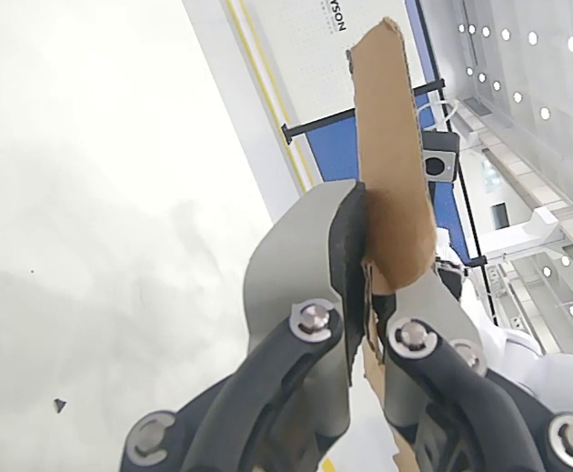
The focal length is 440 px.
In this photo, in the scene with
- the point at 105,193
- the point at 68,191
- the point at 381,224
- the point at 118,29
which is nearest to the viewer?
the point at 381,224

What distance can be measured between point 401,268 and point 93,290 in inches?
10.35

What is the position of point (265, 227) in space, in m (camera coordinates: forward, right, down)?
(0.666, -0.031, -0.012)

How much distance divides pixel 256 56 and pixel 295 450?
3.106m

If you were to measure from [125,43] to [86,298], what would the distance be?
0.257 m

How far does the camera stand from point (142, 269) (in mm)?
375

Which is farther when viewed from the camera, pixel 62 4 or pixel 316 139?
pixel 316 139

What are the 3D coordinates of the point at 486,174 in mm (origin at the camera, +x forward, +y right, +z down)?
(6969, 3383, -1055)

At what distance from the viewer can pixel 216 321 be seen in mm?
465

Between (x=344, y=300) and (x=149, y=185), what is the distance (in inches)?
13.54

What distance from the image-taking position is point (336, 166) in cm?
326.8

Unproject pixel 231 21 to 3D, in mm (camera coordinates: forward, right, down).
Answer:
(2817, -354, -1371)

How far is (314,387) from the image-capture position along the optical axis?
9.1 cm

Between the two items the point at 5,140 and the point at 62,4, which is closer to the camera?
the point at 5,140

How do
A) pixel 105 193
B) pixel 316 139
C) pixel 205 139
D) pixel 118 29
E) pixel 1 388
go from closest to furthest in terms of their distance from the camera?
pixel 1 388 → pixel 105 193 → pixel 118 29 → pixel 205 139 → pixel 316 139

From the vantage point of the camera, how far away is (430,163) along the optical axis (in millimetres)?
338

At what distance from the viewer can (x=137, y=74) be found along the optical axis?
17.43 inches

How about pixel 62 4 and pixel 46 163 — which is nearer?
pixel 46 163

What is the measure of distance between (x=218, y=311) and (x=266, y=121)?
8.610 feet

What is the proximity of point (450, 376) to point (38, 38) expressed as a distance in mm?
362

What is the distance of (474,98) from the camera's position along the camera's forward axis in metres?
7.553

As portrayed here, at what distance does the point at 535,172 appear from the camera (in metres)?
6.862

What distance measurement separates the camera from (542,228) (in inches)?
247.33
